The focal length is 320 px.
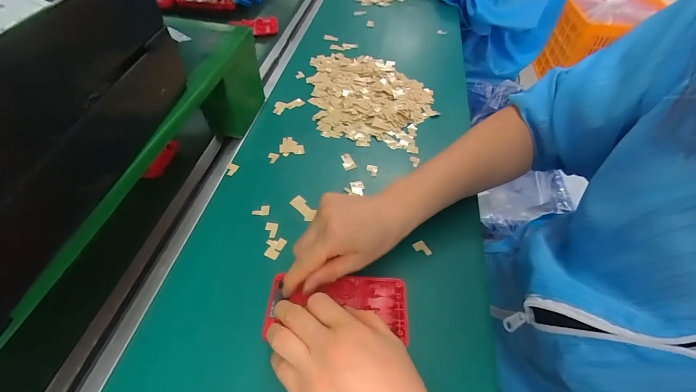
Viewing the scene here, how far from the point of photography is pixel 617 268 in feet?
0.720

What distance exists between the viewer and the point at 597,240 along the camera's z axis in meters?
0.241

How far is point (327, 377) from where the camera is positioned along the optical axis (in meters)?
0.209

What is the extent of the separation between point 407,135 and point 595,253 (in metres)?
0.260

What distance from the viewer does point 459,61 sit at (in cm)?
82.8

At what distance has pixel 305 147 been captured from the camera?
0.425 metres

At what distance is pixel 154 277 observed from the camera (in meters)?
0.300

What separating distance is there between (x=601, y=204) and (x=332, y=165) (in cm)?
27.1

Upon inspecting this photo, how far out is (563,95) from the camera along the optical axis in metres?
0.302

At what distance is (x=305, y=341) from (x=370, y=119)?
0.319 metres

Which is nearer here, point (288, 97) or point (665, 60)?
point (665, 60)

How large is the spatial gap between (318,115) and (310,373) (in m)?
0.342

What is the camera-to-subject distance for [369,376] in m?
0.206

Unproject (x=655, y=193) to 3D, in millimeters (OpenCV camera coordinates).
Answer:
(200, -2, 209)

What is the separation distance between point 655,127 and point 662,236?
0.077 meters

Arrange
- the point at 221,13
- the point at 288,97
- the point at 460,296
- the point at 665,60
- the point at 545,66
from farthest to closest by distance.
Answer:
the point at 545,66, the point at 221,13, the point at 288,97, the point at 460,296, the point at 665,60

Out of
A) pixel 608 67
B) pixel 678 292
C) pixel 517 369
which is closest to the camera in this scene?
pixel 678 292

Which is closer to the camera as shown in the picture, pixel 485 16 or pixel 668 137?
pixel 668 137

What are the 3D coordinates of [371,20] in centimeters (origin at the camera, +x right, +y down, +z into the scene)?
(4.9, -36.7, 67.1)

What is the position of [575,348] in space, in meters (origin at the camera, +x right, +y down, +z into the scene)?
(0.147, 0.098, 0.207)

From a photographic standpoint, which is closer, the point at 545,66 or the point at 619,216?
the point at 619,216

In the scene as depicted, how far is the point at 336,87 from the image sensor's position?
0.506 meters

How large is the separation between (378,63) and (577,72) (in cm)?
32.2
